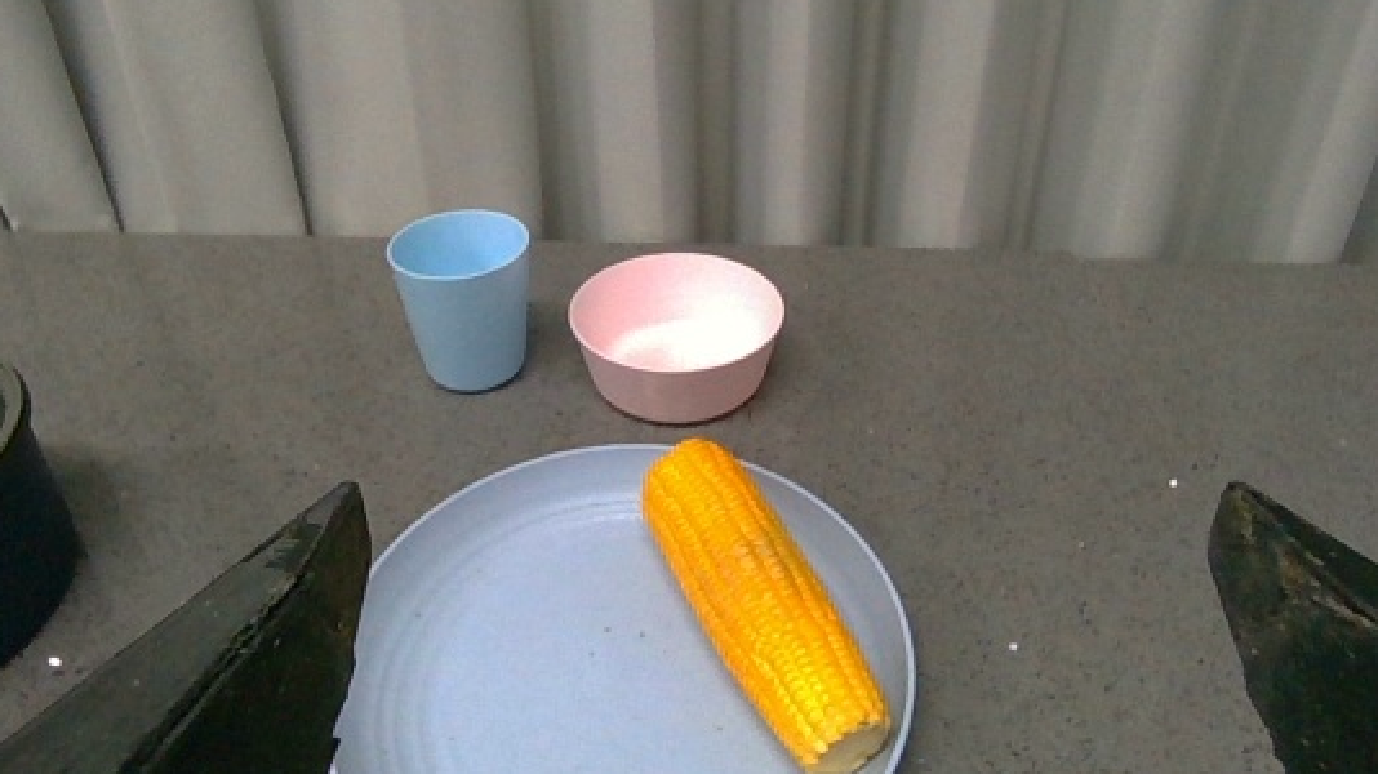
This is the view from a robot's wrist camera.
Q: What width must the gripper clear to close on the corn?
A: 4.7 cm
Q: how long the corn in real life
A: 15.1 cm
